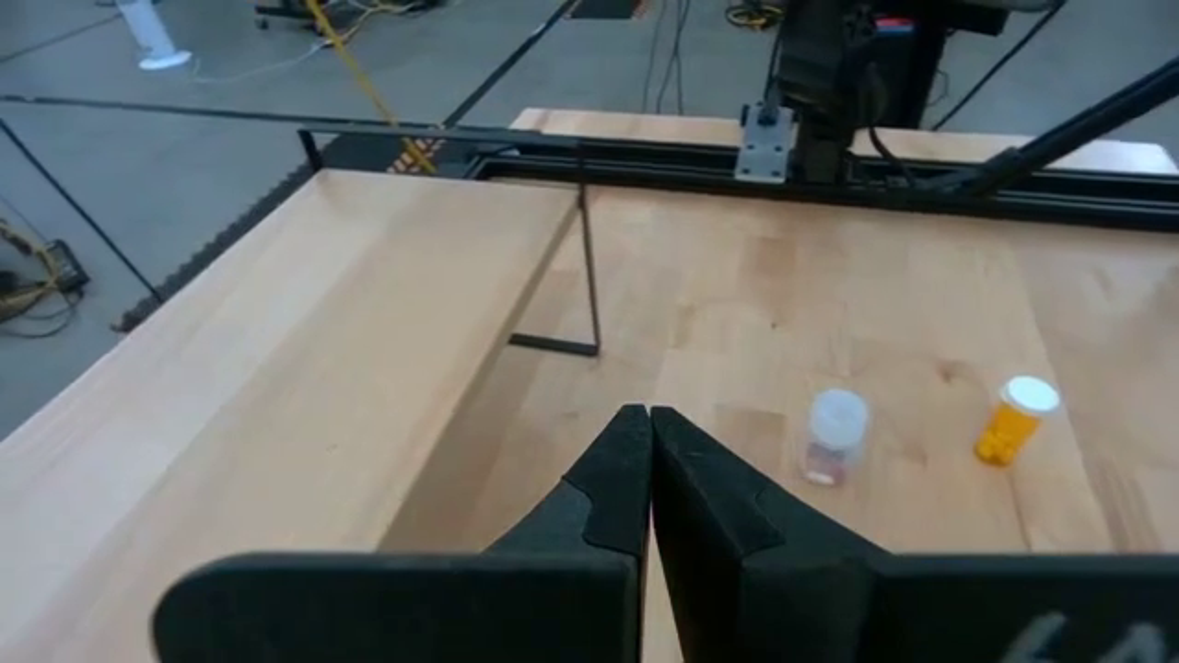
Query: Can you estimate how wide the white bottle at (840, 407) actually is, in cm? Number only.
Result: 3
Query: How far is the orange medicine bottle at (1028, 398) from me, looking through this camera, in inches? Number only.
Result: 13
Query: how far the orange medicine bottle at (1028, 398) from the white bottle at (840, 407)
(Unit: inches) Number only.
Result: 4
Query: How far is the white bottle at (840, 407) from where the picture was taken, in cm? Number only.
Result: 35
